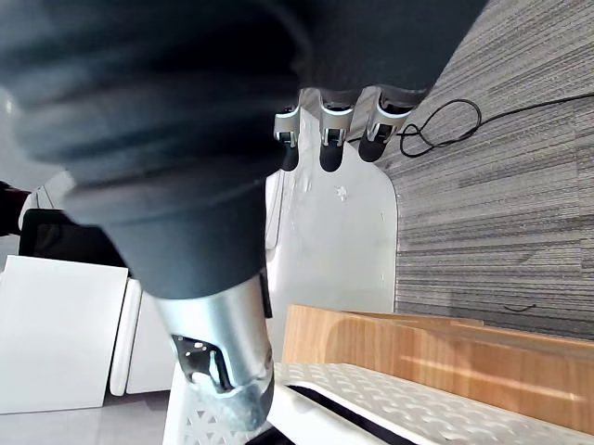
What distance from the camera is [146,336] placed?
1.250 ft

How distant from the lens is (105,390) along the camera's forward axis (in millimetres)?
378

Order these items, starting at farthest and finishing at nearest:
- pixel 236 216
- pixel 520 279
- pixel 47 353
pixel 520 279 → pixel 47 353 → pixel 236 216

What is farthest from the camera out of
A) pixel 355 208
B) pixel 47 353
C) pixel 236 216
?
pixel 355 208

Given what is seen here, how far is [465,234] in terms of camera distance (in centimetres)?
61.0

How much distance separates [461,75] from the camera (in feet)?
2.255

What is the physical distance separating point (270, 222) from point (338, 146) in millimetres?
338

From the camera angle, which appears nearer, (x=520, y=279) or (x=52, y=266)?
(x=52, y=266)

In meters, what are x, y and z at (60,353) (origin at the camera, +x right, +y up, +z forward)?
(-0.294, -0.155, 0.354)

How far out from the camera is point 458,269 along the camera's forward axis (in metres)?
0.611

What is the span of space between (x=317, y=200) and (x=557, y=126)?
453 millimetres

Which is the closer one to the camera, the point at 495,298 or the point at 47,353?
the point at 47,353

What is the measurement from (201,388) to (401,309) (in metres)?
0.728

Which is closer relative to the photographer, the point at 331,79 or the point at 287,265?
the point at 331,79

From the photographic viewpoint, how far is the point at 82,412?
1.143 feet

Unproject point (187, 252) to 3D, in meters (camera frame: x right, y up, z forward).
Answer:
(-0.021, -0.004, 0.056)

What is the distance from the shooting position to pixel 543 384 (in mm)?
107

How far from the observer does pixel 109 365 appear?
378 mm

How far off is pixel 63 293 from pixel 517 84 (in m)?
0.884

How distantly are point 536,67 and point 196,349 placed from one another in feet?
2.576

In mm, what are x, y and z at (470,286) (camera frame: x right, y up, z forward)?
(377, -114, 586)

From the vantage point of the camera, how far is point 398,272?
2.415 ft

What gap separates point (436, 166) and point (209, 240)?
768 mm
